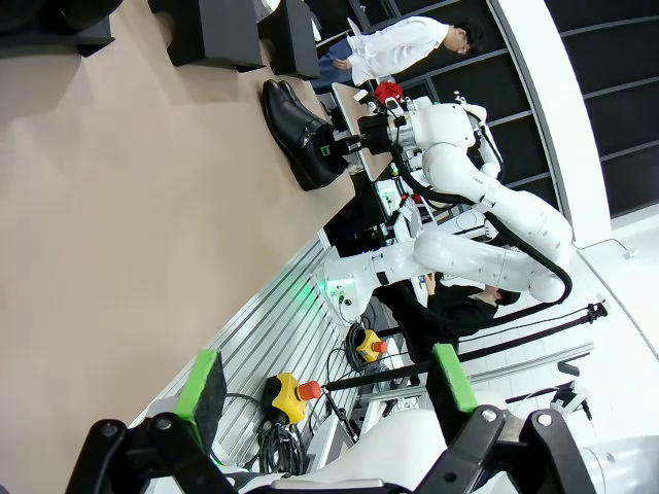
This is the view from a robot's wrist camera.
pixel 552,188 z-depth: 3722 mm.
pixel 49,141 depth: 291 mm.
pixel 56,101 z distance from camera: 301 mm.
